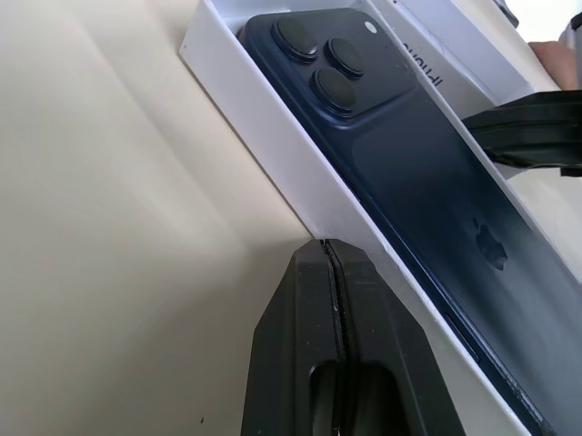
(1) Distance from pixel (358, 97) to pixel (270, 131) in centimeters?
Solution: 3.2 centimeters
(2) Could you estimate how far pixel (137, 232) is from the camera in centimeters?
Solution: 8.5 centimeters
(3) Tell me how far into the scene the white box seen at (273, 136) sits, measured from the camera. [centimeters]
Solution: 10.1 centimeters
